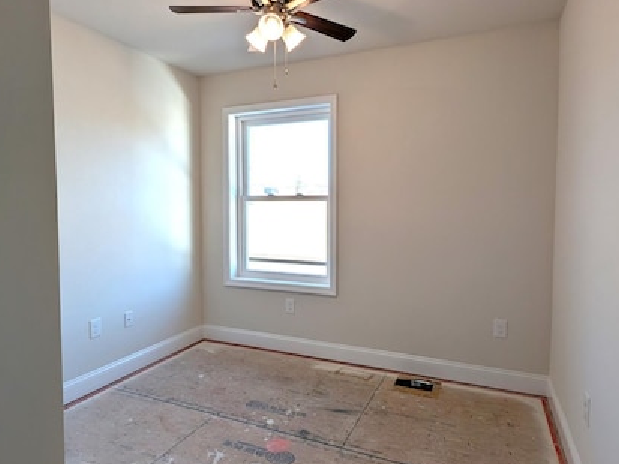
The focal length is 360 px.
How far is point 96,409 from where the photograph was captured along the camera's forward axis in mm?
2324

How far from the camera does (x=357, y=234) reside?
2.88 m

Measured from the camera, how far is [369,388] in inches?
100

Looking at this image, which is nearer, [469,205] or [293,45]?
[293,45]

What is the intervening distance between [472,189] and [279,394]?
1931 millimetres

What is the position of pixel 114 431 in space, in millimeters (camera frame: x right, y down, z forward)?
(-1097, 1128, 2093)

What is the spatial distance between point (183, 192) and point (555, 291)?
9.68 feet

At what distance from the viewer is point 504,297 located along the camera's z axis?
2482 millimetres

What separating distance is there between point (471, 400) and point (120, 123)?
10.2 ft

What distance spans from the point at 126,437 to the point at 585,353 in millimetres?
2348

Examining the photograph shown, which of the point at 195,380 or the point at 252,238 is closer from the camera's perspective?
the point at 195,380

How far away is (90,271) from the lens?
255cm

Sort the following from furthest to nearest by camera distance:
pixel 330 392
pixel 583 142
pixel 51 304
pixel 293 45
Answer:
pixel 330 392, pixel 293 45, pixel 583 142, pixel 51 304

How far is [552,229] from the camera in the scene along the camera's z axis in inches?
92.2

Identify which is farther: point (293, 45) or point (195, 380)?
point (195, 380)

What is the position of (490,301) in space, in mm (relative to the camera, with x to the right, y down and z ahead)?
(1264, 484, 2517)

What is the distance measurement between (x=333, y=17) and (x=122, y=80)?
62.8 inches

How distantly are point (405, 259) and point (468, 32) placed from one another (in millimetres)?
1627

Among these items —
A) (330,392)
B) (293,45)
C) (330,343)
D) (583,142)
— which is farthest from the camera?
(330,343)

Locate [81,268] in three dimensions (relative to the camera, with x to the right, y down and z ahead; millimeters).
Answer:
(-1530, 246, 2485)

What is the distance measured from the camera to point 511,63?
236cm

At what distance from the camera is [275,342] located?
10.5ft

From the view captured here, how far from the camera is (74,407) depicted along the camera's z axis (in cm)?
234
